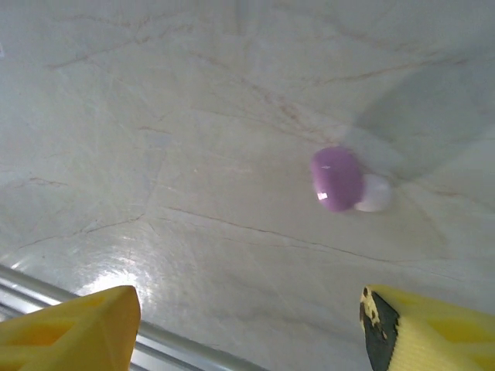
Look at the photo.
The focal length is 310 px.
Camera distance of the metal rail located at (178, 348)? [centimetres] Reply in plain English. Answer: 19.1 centimetres.
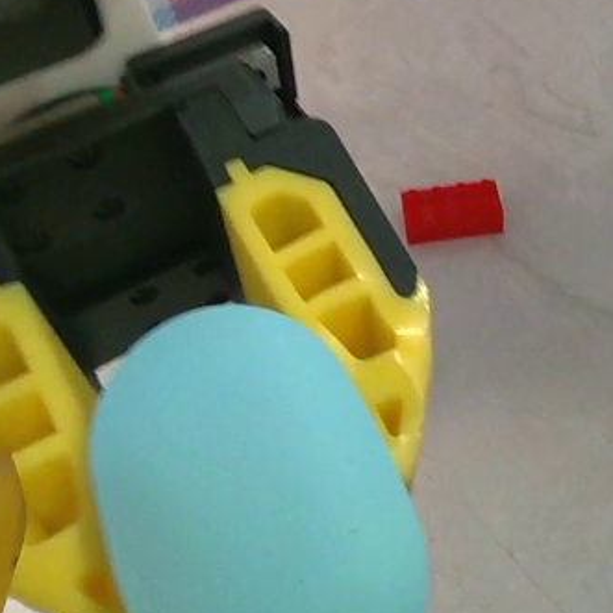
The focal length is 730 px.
Camera distance of the case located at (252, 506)? [centimetres] Reply in plain English. Answer: 9.6 centimetres.
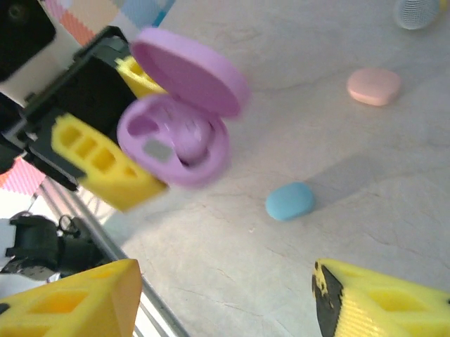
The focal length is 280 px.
Camera distance of the closed pale pink oval case located at (374, 86)? [centimetres] Reply in plain English. Answer: 33.7 centimetres.
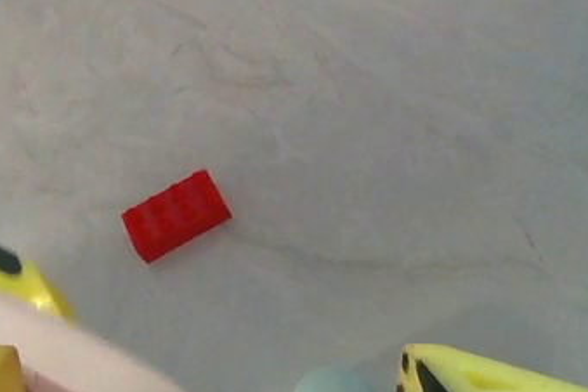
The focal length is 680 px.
Camera distance of the red brick located at (177, 214)? [centimetres] Reply in plain English. Answer: 43.2 centimetres.
